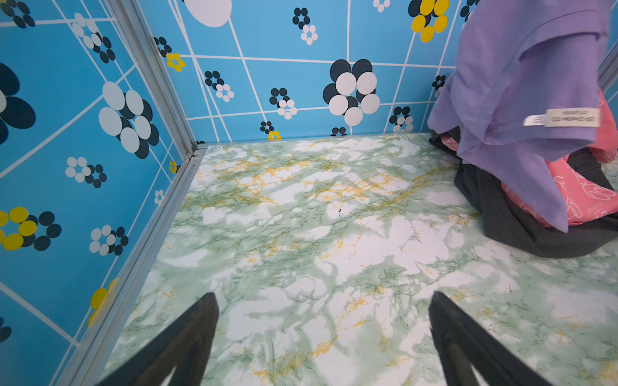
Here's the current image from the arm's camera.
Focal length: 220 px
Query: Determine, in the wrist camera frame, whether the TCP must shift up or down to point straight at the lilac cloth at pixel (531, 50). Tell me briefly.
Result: Go up to aim at the lilac cloth at pixel (531, 50).
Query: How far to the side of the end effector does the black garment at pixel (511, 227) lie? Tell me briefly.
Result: Should be 332 millimetres to the right.
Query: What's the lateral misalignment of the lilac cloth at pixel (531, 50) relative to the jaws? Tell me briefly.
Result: Something like 240 millimetres to the right.
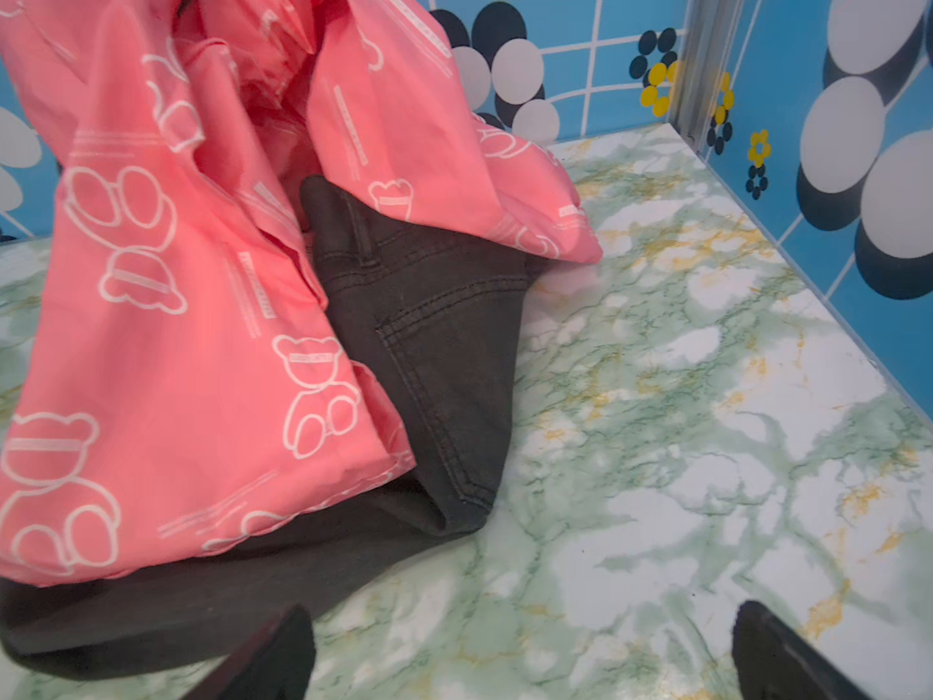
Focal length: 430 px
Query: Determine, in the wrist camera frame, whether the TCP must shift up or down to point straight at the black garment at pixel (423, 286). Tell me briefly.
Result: Go up to aim at the black garment at pixel (423, 286).
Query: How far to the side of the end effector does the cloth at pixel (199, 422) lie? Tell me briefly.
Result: Should be 142 millimetres to the left.
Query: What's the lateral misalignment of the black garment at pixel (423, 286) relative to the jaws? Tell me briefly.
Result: Something like 52 millimetres to the left.
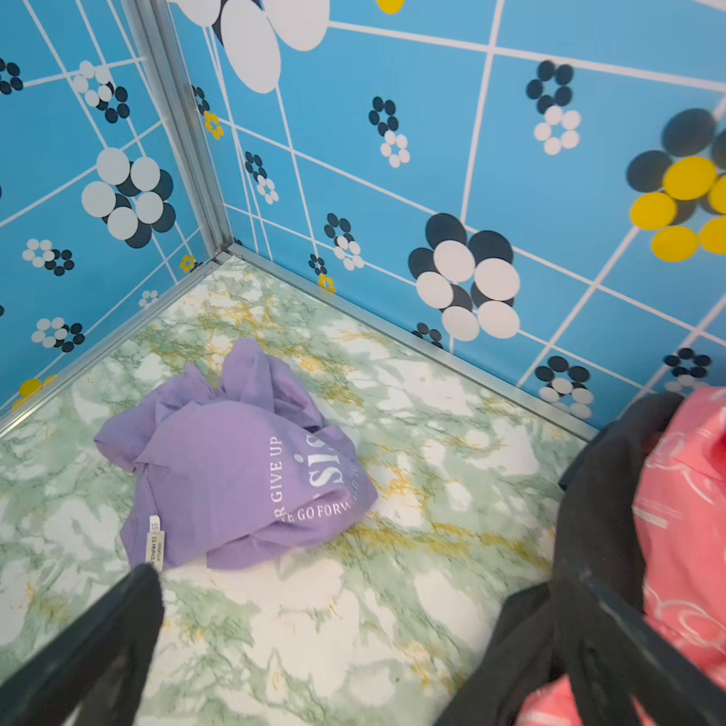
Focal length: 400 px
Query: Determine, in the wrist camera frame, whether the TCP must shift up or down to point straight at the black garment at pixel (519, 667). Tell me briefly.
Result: Go down to aim at the black garment at pixel (519, 667).
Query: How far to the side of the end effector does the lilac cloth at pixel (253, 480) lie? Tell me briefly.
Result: Should be 92 millimetres to the left.
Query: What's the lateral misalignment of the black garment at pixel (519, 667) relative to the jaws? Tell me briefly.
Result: Something like 135 millimetres to the right.
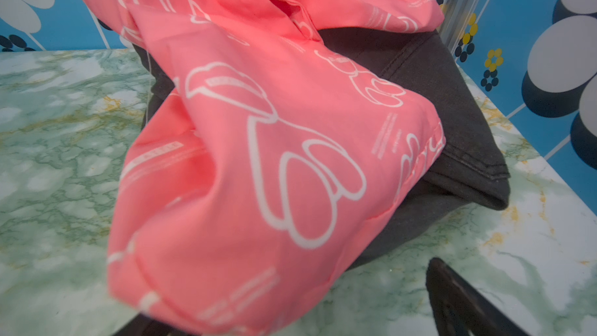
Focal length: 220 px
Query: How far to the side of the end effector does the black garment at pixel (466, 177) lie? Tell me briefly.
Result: Should be 104 millimetres to the right.
